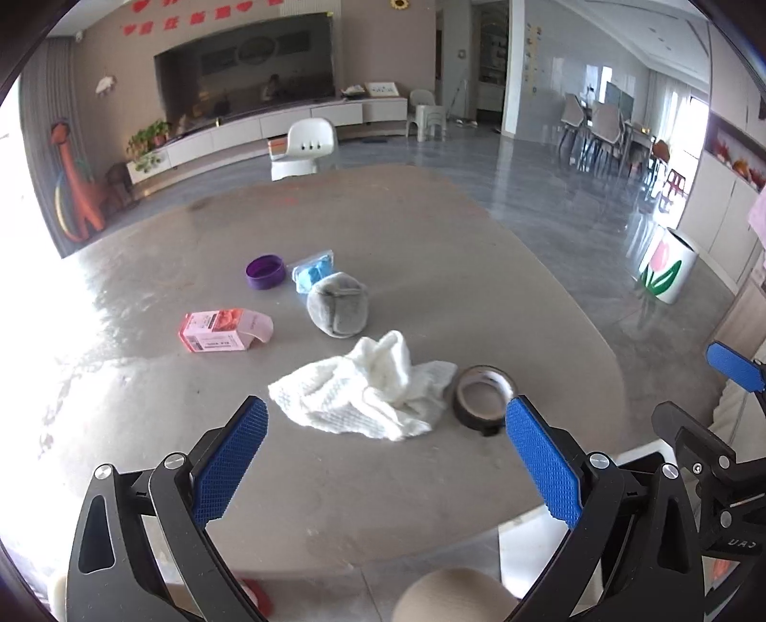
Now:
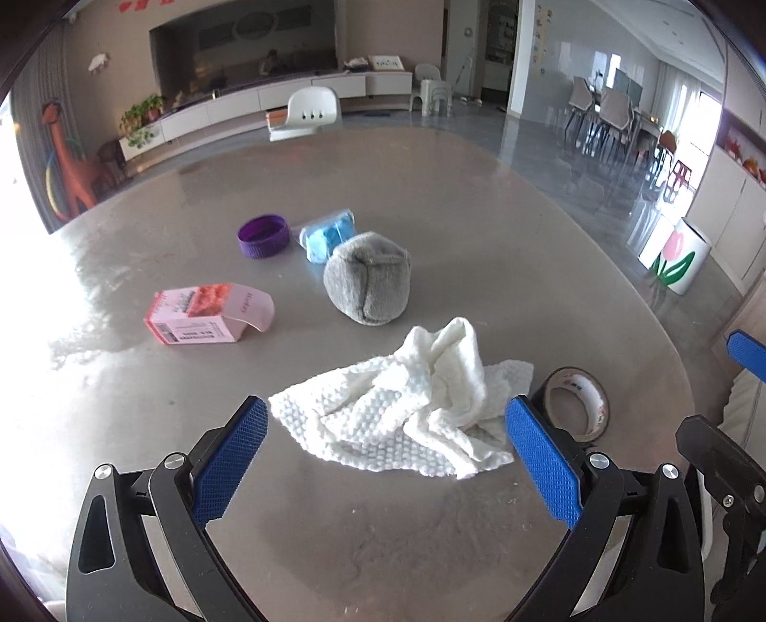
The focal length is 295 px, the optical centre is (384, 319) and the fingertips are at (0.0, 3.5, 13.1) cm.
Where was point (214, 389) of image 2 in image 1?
[229, 382]
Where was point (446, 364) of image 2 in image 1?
[383, 362]
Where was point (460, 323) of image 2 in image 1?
[394, 334]
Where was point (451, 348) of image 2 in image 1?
[387, 351]
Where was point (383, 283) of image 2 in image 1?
[346, 308]
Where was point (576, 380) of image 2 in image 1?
[490, 375]
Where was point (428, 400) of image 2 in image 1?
[368, 384]
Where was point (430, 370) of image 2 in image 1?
[371, 365]
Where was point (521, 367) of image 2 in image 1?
[445, 366]
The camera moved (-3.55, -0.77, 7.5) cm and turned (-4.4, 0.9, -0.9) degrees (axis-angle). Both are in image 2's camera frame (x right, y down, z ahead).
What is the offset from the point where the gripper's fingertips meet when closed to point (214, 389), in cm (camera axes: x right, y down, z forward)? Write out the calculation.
Same point in image 1: (229, 382)
Lens distortion: large, but it mostly cancels out here
With the camera's turn undone = (229, 382) rotated by (4.4, -0.9, 0.9) degrees = (224, 357)
Parallax in y = 357 - 389 = -32 px
Pixels from centre = 357 - 319 = 38 px
Depth = (focal length * move down - pixels from centre * move ahead) / parallax = (295 * (-0.77) - 38 * 7.5) / (-32) = (-227.15 - 285) / (-32) = -512.15 / (-32) = 16.0 cm
Right of the camera ≈ -10.8 cm
Down from the camera ≈ 4.5 cm
From the fingertips = (right, down, depth) - fingertips = (-10.8, 4.5, 16.0) - (0.0, 3.5, 13.1) = (-10.8, 1.0, 2.9) cm
Between the fingers? no
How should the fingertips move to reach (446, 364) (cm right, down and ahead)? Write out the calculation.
Same point in image 1: (383, 362)
Lens distortion: small
With the camera's turn undone = (383, 362) rotated by (4.4, -0.9, 0.9) degrees = (378, 339)
Parallax in x = 378 - 446 = -68 px
Pixels from centre = 378 - 384 = -6 px
Depth = (focal length * move right - pixels from centre * move ahead) / parallax = (295 * (-3.55) - (-6) * 7.5) / (-68) = (-1047.25 - (-45)) / (-68) = -1002.25 / (-68) = 14.7 cm
Right of the camera = (x - centre x) * depth / focal length = (446 - 384) * 14.7 / 295 = 3.1 cm
Down from the camera = (y - centre y) * depth / focal length = (364 - 319) * 14.7 / 295 = 2.2 cm
From the fingertips = (right, down, depth) - fingertips = (3.1, 2.2, 14.7) - (0.0, 3.5, 13.1) = (3.1, -1.3, 1.6) cm
Between the fingers? no
